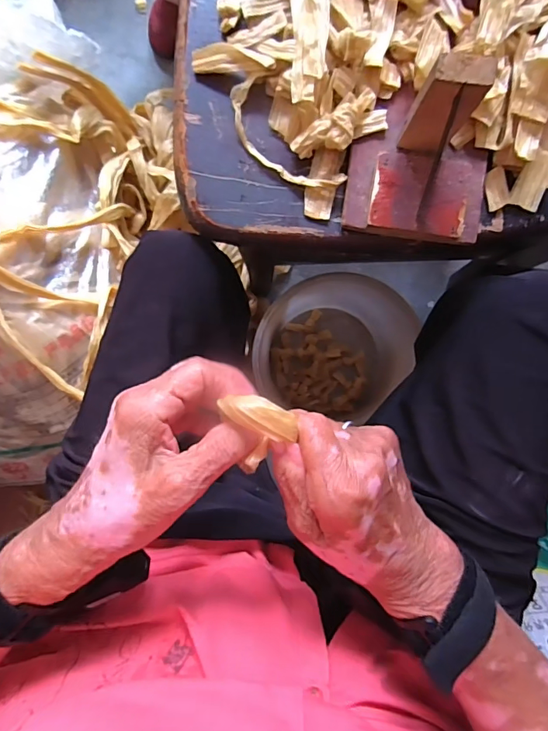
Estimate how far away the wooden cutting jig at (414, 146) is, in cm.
33.8
